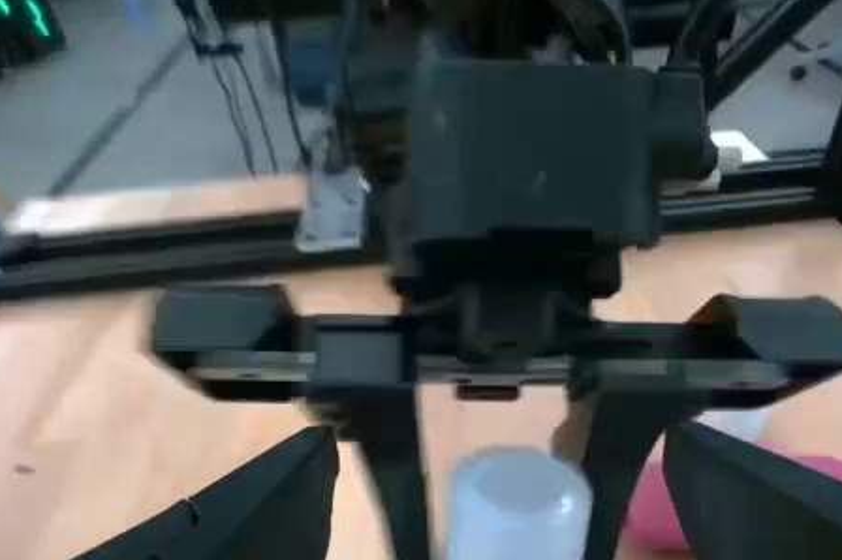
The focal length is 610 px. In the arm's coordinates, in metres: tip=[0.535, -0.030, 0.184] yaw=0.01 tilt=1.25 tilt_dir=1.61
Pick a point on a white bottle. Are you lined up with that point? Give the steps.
White bottle: pixel (536, 523)
Going straight down, the gripper lands at: (503, 497)
Error right in the image ~ 0.006 m
Error up in the image ~ -0.005 m
Image right, in the arm's axes = (cos(yaw), sin(yaw)) = (cos(0.01), sin(0.01)) = (1.000, 0.010)
Image up, in the arm's axes = (-sin(yaw), cos(yaw)) = (-0.010, 1.000)
Move = error right * image right + error up * image up = 0.006 * (1.000, 0.010) + (-0.005) * (-0.010, 1.000) = (0.006, -0.005) m
Target = tip + move = (0.535, -0.030) + (0.006, -0.005) = (0.541, -0.035) m
Distance to move = sqrt(0.006**2 + (-0.005)**2) = 0.008 m
Lined up (within 0.02 m)? 0.008 < 0.02, so yes
